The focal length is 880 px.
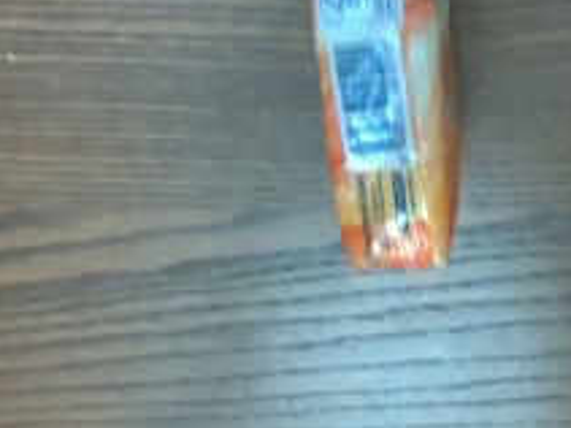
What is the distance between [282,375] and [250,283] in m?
0.04

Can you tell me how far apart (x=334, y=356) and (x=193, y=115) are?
0.290ft

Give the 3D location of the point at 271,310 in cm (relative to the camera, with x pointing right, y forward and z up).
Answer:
(-0.4, 27.9, -3.1)

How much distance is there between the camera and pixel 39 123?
10.43 inches

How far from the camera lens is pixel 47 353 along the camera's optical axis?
0.30 meters

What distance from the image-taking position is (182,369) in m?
0.29

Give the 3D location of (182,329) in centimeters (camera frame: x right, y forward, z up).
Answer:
(-3.3, 28.7, -3.8)

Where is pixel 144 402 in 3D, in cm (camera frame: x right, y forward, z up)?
(-4.8, 30.2, -6.5)

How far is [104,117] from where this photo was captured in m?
0.26

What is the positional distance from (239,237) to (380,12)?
104 mm

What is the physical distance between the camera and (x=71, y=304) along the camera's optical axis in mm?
290

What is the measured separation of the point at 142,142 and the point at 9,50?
4.4cm

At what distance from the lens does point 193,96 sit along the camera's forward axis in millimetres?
254

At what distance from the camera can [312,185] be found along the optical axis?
0.851 ft

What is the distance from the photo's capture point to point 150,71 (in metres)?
0.25

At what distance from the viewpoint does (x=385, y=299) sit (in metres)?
0.27

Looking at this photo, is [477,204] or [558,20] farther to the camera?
[477,204]

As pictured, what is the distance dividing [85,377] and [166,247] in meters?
0.06

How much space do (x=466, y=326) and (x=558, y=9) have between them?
0.10 metres

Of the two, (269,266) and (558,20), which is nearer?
(558,20)
